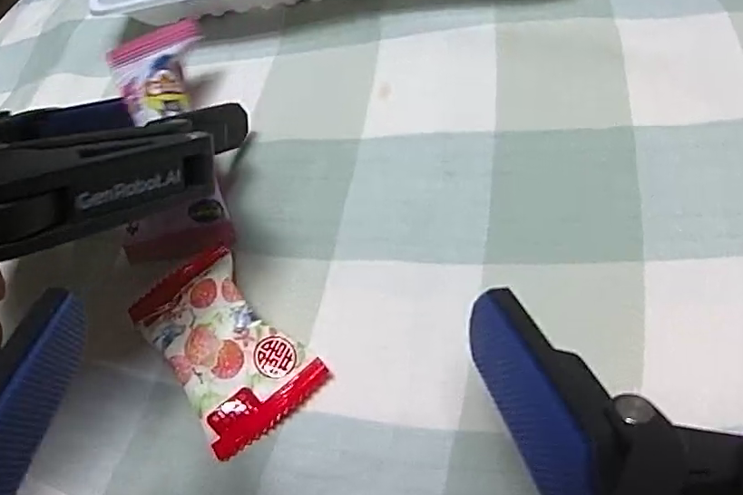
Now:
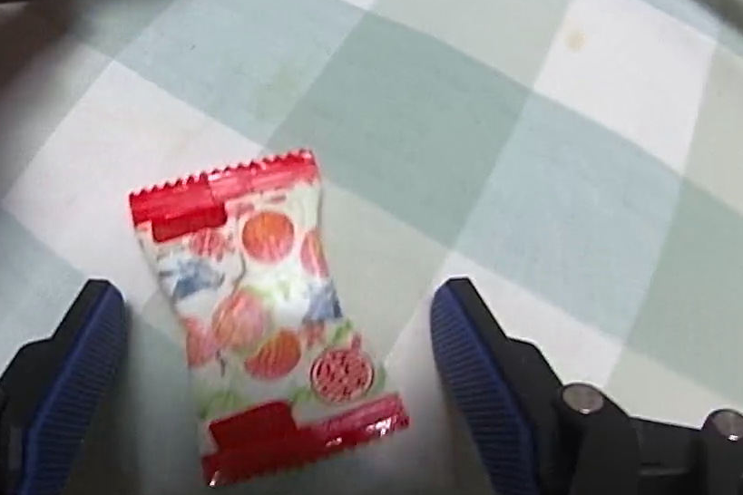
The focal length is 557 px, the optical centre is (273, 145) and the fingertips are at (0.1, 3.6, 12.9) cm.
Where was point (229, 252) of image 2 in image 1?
[185, 312]
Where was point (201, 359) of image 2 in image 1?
[187, 377]
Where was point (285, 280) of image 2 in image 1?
[217, 312]
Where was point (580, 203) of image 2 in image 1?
[413, 192]
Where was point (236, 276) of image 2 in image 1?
[191, 322]
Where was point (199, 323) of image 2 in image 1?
[178, 357]
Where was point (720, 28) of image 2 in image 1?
[498, 12]
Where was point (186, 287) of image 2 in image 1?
[167, 340]
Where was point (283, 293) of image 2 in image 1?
[218, 319]
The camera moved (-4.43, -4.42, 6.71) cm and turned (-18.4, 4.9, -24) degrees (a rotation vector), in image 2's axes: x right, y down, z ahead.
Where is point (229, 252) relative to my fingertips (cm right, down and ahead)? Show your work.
Match in image 1: (185, 312)
Lens distortion: small
With the camera's turn undone = (185, 312) rotated by (18.4, -4.9, 24) degrees = (117, 76)
Shift in y = 76 - 252 = -176 px
Pixels from centre = 76 - 145 = -69 px
Depth = (focal length * move down - pixels from centre * move ahead) / shift = (557 * (-4.42) - (-69) * 6.71) / (-176) = (-2461.94 - (-462.99)) / (-176) = -1998.95 / (-176) = 11.4 cm
Right of the camera = (x - centre x) * depth / focal length = (229 - 273) * 11.4 / 557 = -0.9 cm
Down from the camera = (y - centre y) * depth / focal length = (252 - 145) * 11.4 / 557 = 2.2 cm
Offset = (right, down, depth) - fingertips = (-0.9, 2.2, 11.4) - (0.1, 3.6, 12.9) = (-1.0, -1.4, -1.5) cm
Between the fingers? maybe
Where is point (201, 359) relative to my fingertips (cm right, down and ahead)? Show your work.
Match in image 1: (187, 377)
Lens distortion: significant, but it mostly cancels in the depth
With the camera's turn undone = (187, 377) rotated by (18.4, -4.9, 24) degrees = (98, 133)
Shift in y = 133 - 359 = -226 px
Pixels from centre = 133 - 145 = -12 px
Depth = (focal length * move down - pixels from centre * move ahead) / shift = (557 * (-4.42) - (-12) * 6.71) / (-226) = (-2461.94 - (-80.52)) / (-226) = -2381.42 / (-226) = 10.5 cm
Right of the camera ≈ -1.4 cm
Down from the camera ≈ 4.3 cm
Offset = (right, down, depth) - fingertips = (-1.4, 4.3, 10.5) - (0.1, 3.6, 12.9) = (-1.5, 0.7, -2.4) cm
Between the fingers? maybe
